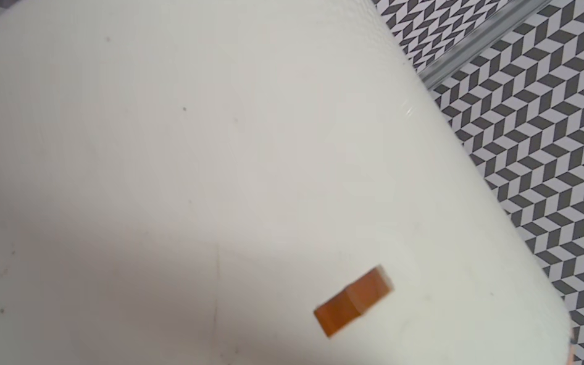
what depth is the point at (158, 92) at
about 10.4 centimeters
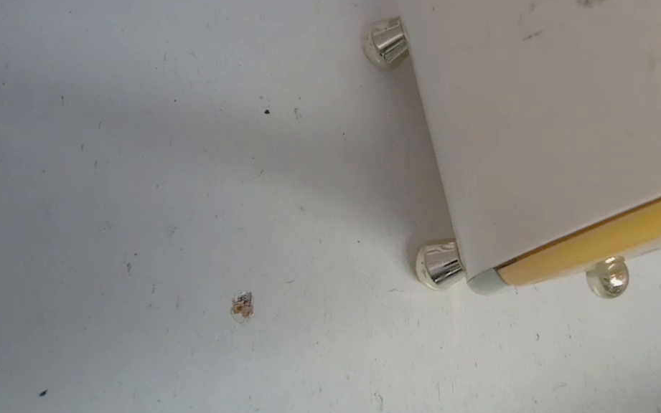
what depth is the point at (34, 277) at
about 20.4 centimeters
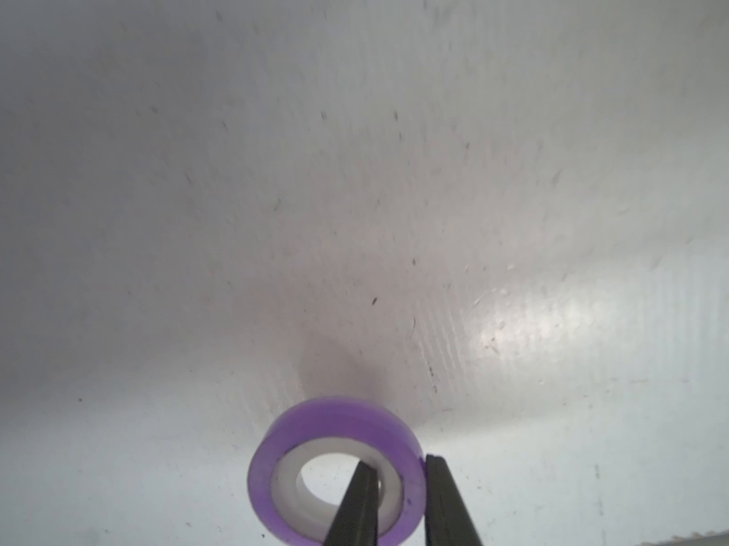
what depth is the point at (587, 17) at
about 9.1 centimeters
